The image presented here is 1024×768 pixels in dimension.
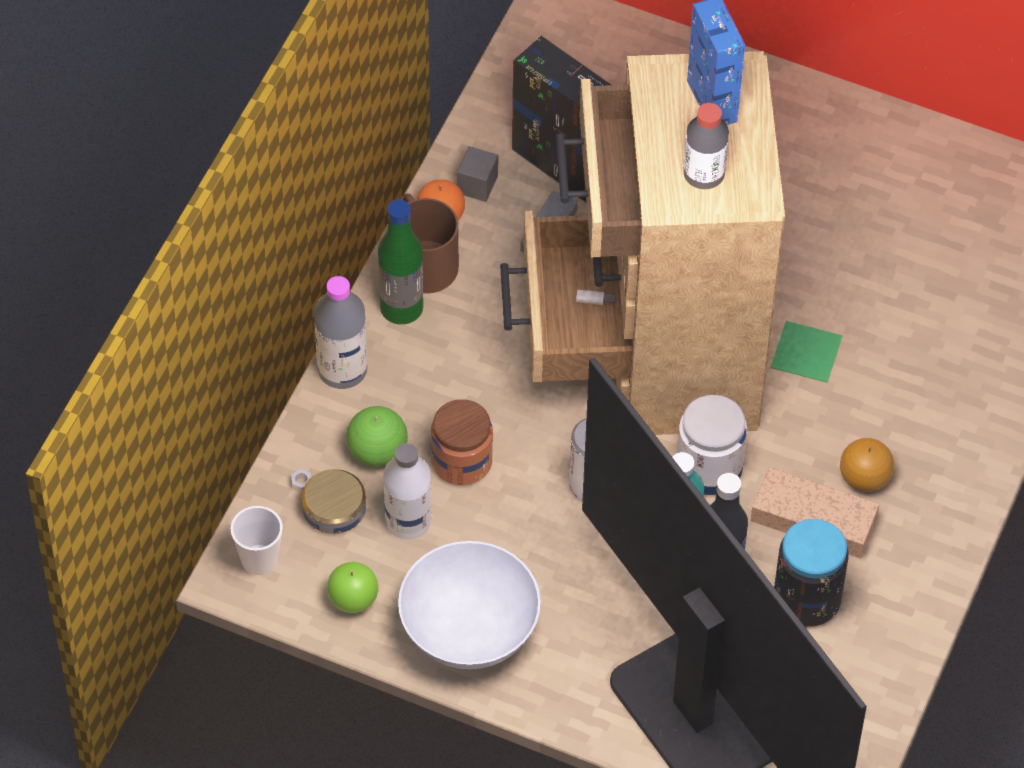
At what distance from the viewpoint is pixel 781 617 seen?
439.2 centimetres

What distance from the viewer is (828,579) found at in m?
4.786

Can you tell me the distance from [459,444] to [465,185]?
48.1cm

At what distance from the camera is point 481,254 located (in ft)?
17.083

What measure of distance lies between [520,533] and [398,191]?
109.0cm

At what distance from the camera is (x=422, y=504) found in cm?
489.1

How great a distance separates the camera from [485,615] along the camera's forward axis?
16.025 feet

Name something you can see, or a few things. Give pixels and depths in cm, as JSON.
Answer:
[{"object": "block", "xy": [477, 173], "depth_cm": 521.8}, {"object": "jar", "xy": [461, 442], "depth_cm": 492.1}]

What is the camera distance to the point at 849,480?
4967mm

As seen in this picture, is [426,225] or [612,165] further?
[426,225]

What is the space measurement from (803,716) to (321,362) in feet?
3.068

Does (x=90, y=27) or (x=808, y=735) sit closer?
(x=808, y=735)

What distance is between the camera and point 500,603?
16.037ft

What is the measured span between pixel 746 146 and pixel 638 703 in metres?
0.732

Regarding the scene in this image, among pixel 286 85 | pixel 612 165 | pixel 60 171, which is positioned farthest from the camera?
pixel 60 171

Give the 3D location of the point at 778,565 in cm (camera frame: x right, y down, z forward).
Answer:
(34.5, 23.5, 482.3)

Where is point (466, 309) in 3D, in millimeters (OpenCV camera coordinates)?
(-63, -103, 5156)

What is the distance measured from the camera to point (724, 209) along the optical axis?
465.3 cm
